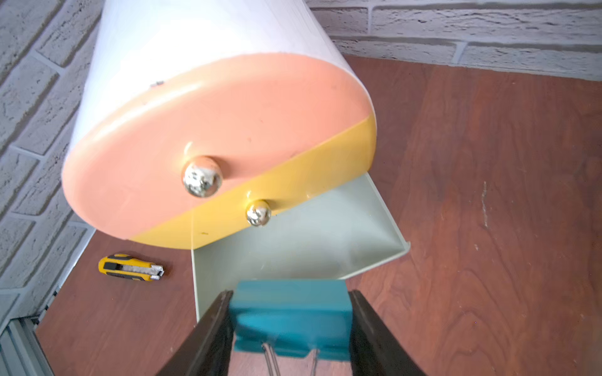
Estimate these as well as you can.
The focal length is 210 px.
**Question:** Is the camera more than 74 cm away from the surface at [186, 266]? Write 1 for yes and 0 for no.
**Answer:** 0

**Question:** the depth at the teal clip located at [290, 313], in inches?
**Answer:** 3.1

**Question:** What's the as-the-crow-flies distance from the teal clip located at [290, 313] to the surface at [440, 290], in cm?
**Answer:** 24.4

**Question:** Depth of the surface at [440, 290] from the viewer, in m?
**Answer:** 0.240

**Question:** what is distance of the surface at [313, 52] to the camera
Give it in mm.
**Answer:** 105

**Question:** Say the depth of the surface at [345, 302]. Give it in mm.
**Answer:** 80

